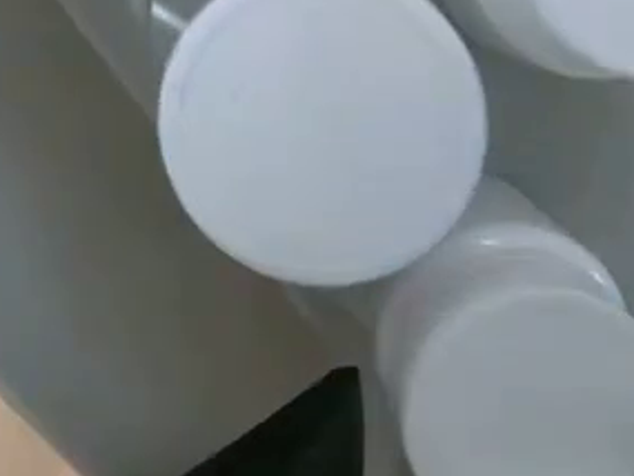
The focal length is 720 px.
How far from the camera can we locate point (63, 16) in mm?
148

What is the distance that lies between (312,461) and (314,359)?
82 millimetres

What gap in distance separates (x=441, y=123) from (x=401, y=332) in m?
0.029

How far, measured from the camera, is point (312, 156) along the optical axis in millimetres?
87

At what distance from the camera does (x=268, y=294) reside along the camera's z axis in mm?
157

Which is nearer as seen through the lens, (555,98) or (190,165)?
(190,165)

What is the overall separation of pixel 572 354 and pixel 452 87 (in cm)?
3.6

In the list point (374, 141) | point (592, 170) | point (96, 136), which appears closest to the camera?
point (374, 141)

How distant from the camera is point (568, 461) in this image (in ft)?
0.289

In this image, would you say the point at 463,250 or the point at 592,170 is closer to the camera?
the point at 463,250

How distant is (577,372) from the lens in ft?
0.282

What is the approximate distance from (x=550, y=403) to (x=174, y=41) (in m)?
0.105

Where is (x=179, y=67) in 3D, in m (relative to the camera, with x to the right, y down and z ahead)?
(-0.015, -0.019, 0.086)

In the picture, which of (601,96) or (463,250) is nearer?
(463,250)

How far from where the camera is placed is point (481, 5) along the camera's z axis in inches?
4.13

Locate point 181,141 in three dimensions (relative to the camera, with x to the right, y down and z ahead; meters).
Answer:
(-0.015, -0.011, 0.088)

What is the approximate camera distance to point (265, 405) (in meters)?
0.132

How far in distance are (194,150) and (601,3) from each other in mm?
51

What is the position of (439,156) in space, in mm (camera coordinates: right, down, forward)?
(15, -10, 86)

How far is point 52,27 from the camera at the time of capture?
0.142m

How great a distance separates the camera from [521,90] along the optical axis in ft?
0.495

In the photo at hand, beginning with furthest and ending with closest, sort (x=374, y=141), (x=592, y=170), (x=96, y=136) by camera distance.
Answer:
1. (x=592, y=170)
2. (x=96, y=136)
3. (x=374, y=141)

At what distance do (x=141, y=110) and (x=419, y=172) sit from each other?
0.274ft
